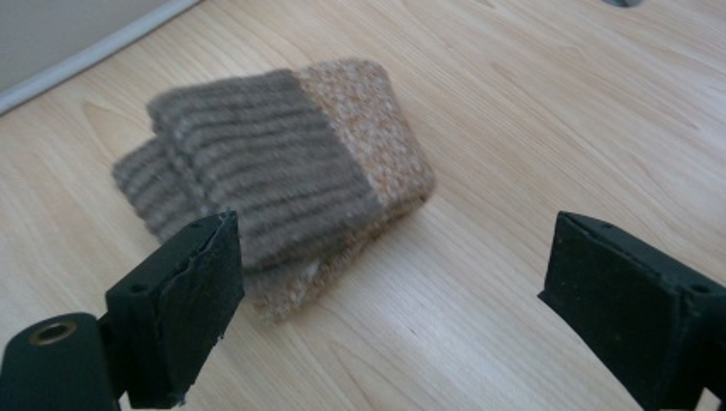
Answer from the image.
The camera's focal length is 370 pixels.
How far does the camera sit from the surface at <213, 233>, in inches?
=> 3.2 in.
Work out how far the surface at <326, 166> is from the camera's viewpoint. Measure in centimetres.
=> 15.8 cm.
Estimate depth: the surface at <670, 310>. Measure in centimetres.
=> 6.1 cm.
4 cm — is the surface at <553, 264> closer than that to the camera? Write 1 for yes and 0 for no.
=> 0
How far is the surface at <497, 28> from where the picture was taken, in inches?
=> 11.6 in.
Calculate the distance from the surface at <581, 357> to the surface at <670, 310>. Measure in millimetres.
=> 165 mm.
